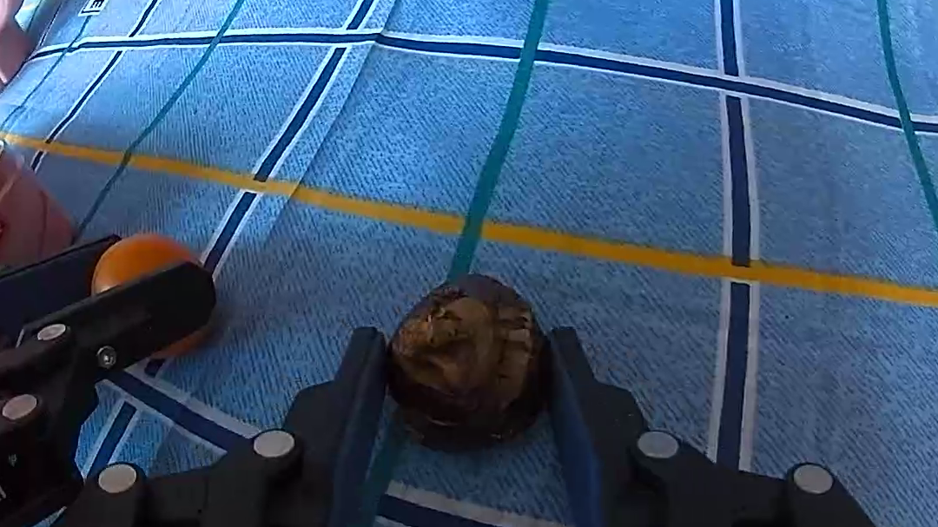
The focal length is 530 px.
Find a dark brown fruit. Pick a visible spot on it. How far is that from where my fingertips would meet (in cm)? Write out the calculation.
Where the fingertips would meet: at (463, 351), depth ≈ 12.9 cm
Dark brown fruit: at (465, 372), depth ≈ 10.4 cm
Forward = object depth − fingertip depth = 10.4 − 12.9 = -2.5 cm
Right of the fingertips ≈ 0.0 cm
Down from the fingertips ≈ -0.2 cm
Total distance = √(forward² + right² + down²) = √((-2.5)² + 0.0² + (-0.2)²) = 2.5 cm
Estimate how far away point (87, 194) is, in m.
0.189
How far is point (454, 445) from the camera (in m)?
0.109
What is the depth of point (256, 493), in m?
0.064
